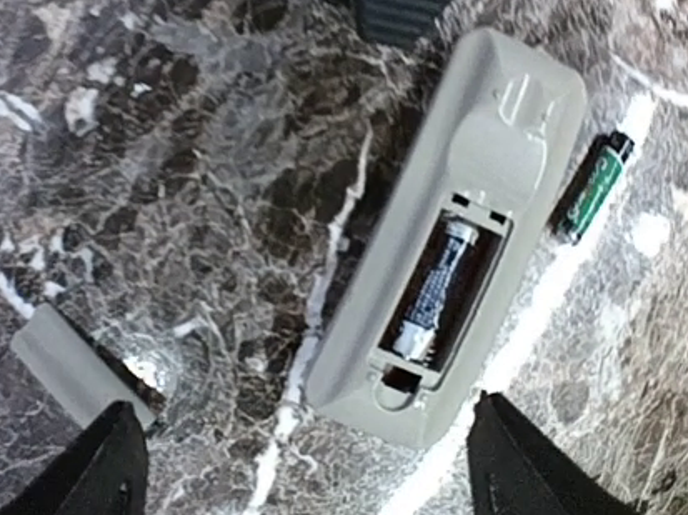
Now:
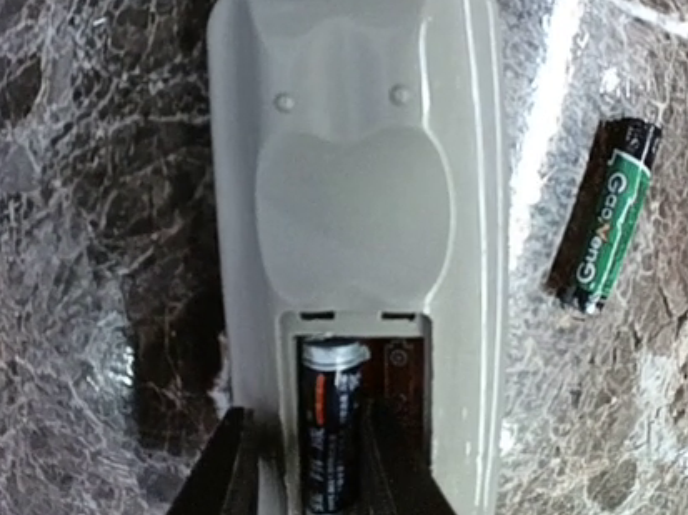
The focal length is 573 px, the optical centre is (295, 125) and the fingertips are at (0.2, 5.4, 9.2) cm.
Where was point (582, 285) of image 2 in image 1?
[569, 219]
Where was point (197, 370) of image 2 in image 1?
[327, 207]
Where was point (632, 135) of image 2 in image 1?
[616, 139]
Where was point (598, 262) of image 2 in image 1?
[582, 207]
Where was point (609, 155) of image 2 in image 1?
[600, 150]
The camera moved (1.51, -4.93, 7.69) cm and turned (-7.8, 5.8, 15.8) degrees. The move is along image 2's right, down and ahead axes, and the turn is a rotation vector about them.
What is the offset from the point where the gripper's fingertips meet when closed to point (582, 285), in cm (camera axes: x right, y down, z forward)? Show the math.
Match in image 1: (569, 219)
Lens distortion: too large to triangulate
Estimated depth: about 10.5 cm
Right of the camera: about 5.9 cm
Down from the camera: about 3.3 cm
Offset = (right, down, depth) - fingertips = (5.9, 3.3, 10.5) - (0.2, 5.4, 9.2) = (5.7, -2.1, 1.3) cm
Is that point where the fingertips would close? no
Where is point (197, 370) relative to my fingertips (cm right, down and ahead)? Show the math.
Match in image 1: (327, 207)
Lens distortion: large, but it mostly cancels out here
Corrected for the turn = (327, 207) rotated by (7.8, -5.8, -15.8) degrees = (280, 126)
Disparity in y = 126 - 370 = -244 px
Pixels from centre = 126 - 125 = 1 px
Depth = (focal length * move down - pixels from centre * move ahead) / disparity = (573 * (-4.93) - 1 * 7.69) / (-244) = (-2824.89 - 7.69) / (-244) = -2832.58 / (-244) = 11.6 cm
Right of the camera: about -2.1 cm
Down from the camera: about 5.3 cm
Offset = (right, down, depth) - fingertips = (-2.1, 5.3, 11.6) - (0.2, 5.4, 9.2) = (-2.3, -0.1, 2.4) cm
Is that point where the fingertips would close? no
